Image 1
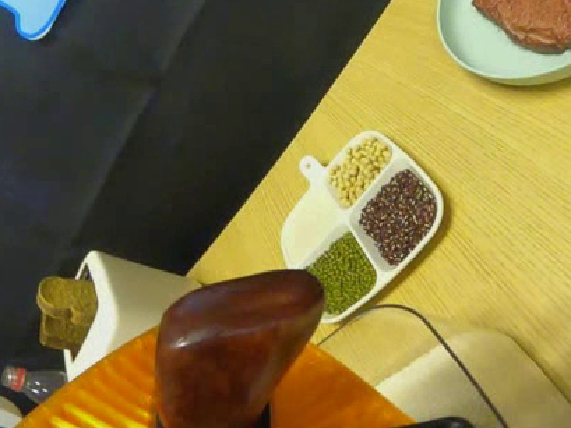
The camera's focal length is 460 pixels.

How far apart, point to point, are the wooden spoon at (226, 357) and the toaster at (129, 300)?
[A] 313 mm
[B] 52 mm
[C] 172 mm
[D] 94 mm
[A]
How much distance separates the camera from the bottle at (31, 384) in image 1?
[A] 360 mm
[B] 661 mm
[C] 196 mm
[A]
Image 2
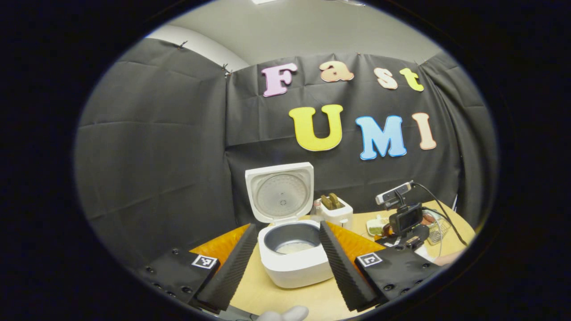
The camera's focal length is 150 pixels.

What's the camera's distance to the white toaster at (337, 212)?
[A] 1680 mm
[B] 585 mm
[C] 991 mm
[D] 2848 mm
[B]
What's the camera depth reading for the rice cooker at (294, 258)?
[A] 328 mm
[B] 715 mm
[A]
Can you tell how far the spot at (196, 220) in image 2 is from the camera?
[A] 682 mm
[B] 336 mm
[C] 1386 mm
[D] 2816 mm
[A]
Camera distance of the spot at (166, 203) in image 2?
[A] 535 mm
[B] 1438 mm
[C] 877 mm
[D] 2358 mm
[A]
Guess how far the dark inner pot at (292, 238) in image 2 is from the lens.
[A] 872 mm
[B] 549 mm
[B]
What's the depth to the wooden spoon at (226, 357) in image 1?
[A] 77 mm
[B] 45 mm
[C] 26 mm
[A]
